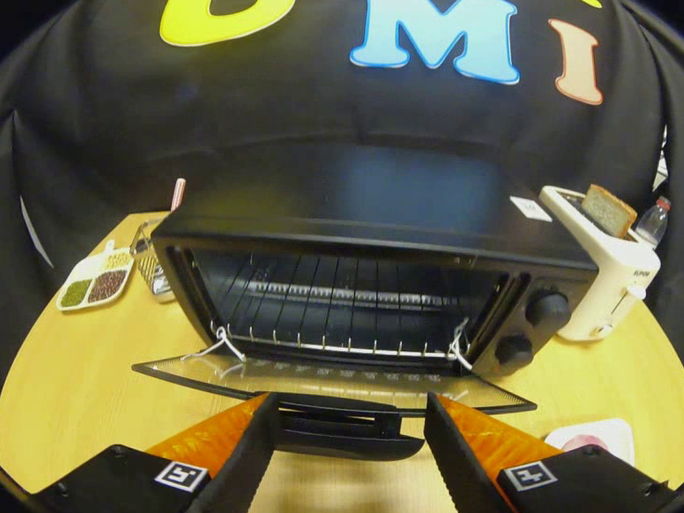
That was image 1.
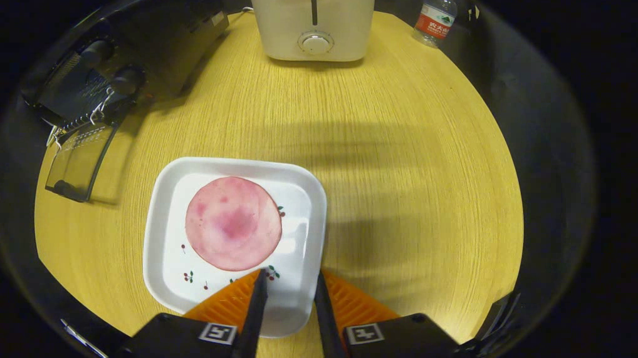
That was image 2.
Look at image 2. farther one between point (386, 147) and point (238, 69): Point (238, 69)
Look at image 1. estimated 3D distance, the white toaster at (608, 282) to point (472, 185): 22.2 centimeters
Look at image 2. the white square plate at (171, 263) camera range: 12.5 centimeters
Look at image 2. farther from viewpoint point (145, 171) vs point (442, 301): Point (145, 171)
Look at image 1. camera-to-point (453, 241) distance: 17.2 centimeters
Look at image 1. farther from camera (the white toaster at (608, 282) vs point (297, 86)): Point (297, 86)
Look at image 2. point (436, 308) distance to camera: 11.6 centimeters
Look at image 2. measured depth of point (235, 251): 13.3 centimeters
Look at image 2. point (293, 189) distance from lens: 15.2 centimeters
